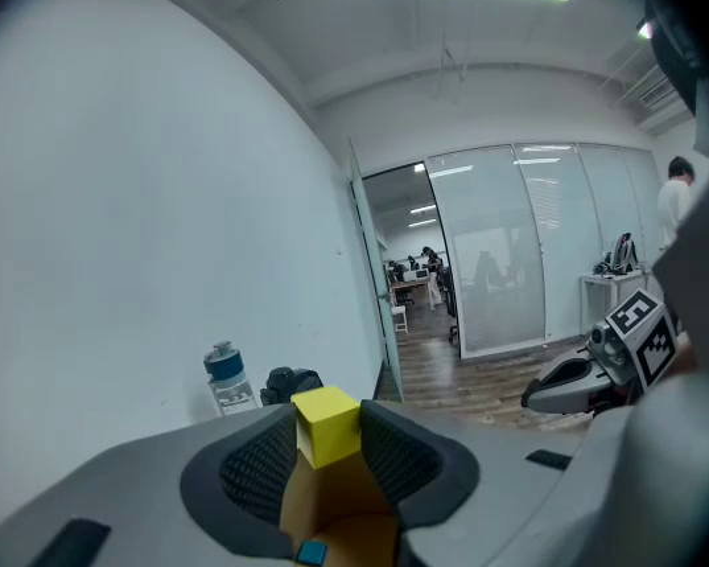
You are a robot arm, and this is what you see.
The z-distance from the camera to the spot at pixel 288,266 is 0.782 m.
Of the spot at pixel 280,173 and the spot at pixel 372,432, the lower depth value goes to the spot at pixel 372,432.
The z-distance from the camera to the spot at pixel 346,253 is 1.682 m.
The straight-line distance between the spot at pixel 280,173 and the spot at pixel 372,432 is 1.042 m.
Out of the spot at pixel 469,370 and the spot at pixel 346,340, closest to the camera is the spot at pixel 346,340.
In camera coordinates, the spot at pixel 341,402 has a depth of 0.105 m.
